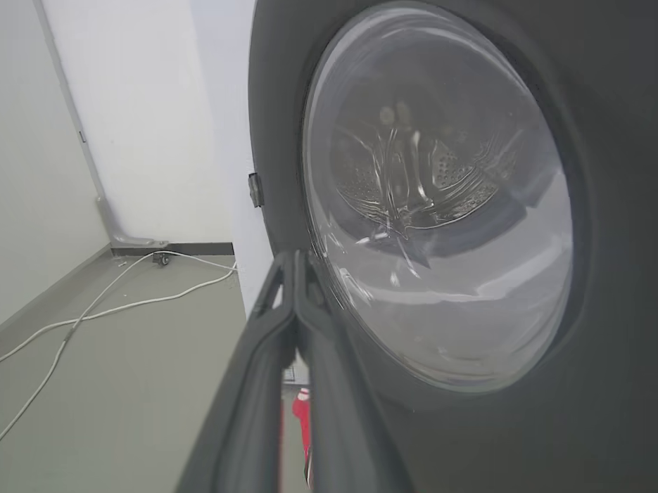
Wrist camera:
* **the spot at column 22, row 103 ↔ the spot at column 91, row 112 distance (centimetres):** 19.9
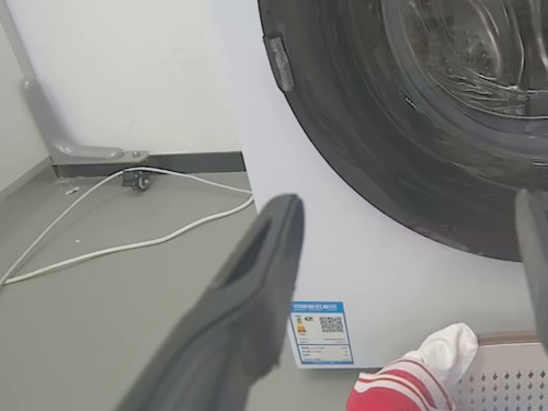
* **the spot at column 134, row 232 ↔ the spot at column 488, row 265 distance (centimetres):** 80.2
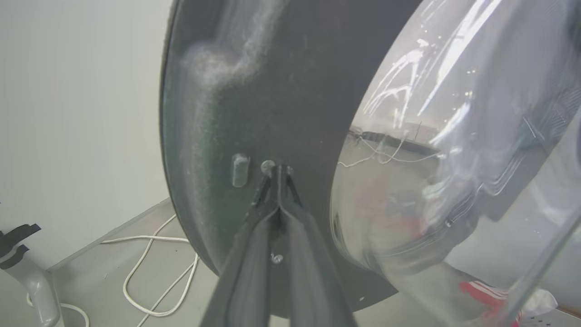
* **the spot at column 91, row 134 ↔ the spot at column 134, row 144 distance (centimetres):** 13.0
